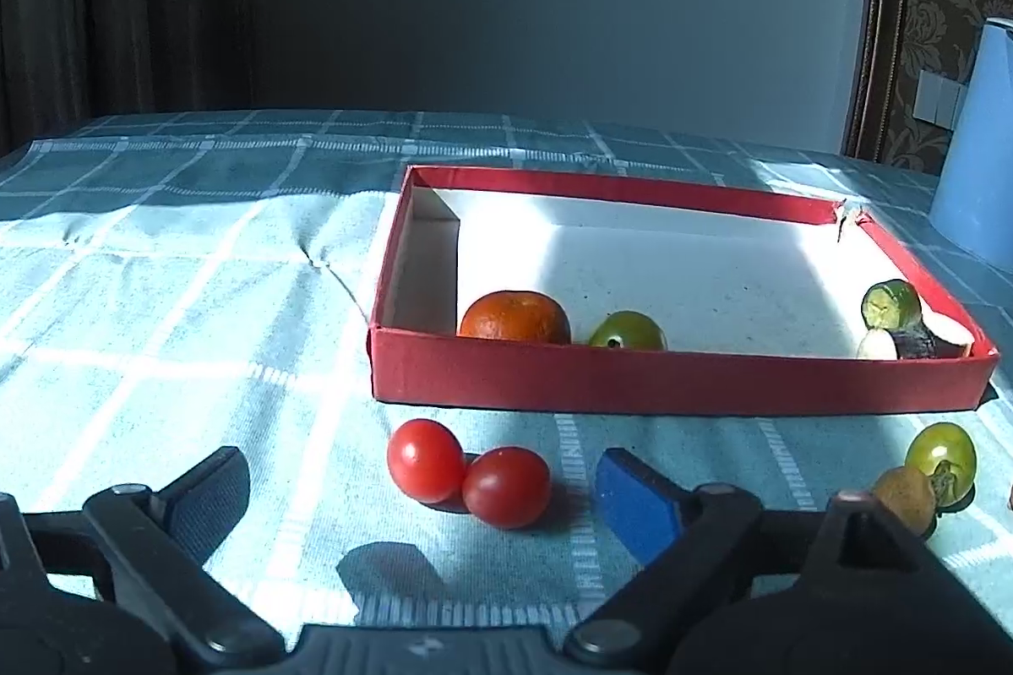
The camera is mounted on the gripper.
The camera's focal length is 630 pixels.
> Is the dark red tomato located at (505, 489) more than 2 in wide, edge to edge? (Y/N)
N
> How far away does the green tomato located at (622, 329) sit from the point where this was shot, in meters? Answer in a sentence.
Relative to the camera, the green tomato located at (622, 329) sits at a depth of 0.238 m.
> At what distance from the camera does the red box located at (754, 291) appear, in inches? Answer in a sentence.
The distance between the lens and the red box located at (754, 291) is 13.2 in.
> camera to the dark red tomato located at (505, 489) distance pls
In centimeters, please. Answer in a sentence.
The depth of the dark red tomato located at (505, 489) is 18.4 cm.
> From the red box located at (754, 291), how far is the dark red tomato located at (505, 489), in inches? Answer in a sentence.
A straight line from the red box located at (754, 291) to the dark red tomato located at (505, 489) would be 9.3 in long.
